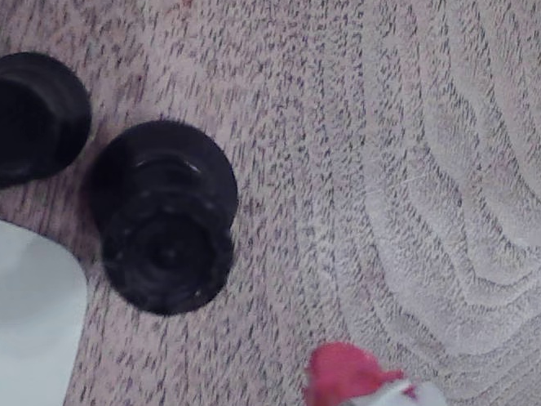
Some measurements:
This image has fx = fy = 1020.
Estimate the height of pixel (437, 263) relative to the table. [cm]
0.0
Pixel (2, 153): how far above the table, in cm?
3.3
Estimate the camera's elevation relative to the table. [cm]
17.0
